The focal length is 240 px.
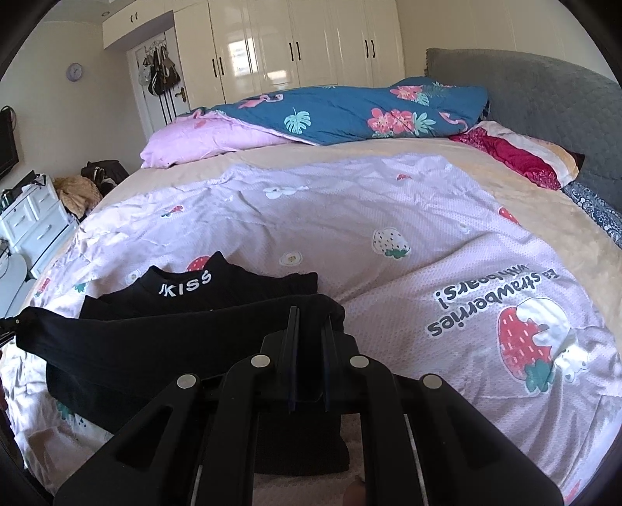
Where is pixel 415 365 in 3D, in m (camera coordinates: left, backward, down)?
(-0.102, -0.195, 0.105)

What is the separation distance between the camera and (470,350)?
0.631ft

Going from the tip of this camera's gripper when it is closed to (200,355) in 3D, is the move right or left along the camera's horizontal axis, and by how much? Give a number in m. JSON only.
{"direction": "left", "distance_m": 0.079}

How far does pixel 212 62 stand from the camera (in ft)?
5.60

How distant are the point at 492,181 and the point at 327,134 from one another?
0.61 m

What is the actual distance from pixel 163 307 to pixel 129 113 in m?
3.41

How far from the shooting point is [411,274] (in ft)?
0.89

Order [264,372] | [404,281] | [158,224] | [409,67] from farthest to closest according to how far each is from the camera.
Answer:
[409,67]
[158,224]
[404,281]
[264,372]

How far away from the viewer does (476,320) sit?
21.9 centimetres

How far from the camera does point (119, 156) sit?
1990mm

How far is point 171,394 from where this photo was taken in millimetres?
56

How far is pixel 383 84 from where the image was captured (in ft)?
6.79

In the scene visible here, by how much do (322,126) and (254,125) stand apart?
0.32 metres

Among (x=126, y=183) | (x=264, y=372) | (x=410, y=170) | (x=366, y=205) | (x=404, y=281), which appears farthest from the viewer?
(x=126, y=183)

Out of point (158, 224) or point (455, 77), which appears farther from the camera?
point (455, 77)

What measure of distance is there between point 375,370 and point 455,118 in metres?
1.16

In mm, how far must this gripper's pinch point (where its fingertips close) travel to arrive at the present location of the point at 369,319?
138

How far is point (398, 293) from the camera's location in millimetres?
263

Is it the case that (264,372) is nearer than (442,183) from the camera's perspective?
Yes

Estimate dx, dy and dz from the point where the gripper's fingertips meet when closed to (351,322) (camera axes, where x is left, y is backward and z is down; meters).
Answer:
(-0.044, -0.119, 0.035)

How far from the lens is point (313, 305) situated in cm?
13.0

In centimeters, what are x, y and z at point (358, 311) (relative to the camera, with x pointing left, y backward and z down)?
(-5.4, -25.5, 6.1)

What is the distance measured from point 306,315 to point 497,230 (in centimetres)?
37.2

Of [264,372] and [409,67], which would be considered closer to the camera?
[264,372]

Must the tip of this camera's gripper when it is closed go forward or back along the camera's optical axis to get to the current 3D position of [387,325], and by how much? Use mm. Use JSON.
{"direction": "forward", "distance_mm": 109}

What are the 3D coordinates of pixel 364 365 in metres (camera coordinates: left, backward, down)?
(-0.018, -0.073, 0.037)

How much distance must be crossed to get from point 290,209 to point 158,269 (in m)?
0.26
